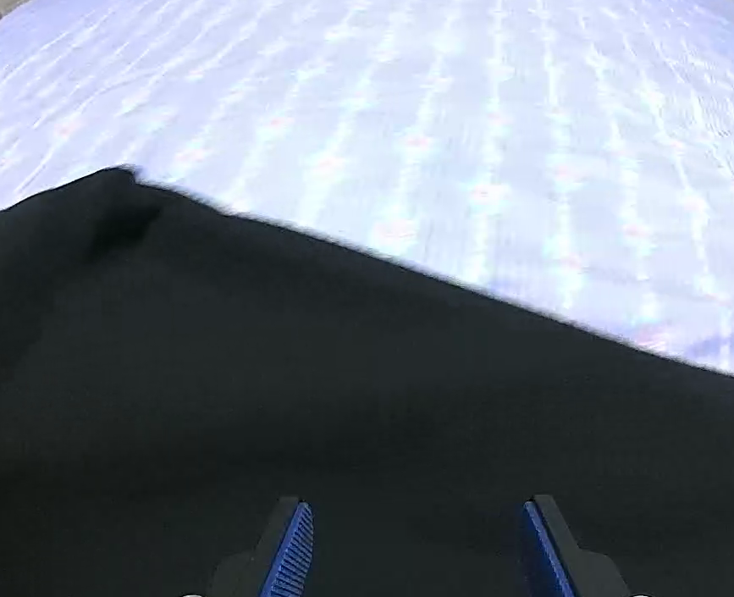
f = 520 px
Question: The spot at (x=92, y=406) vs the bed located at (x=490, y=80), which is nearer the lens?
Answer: the spot at (x=92, y=406)

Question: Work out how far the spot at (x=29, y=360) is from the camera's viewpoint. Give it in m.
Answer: about 0.256 m

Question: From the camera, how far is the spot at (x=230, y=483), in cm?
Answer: about 21.9 cm

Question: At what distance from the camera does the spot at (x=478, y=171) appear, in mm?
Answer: about 353 mm

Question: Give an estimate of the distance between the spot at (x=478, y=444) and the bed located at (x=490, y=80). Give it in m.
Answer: about 0.346 m

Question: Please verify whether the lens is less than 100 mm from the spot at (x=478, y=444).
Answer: no

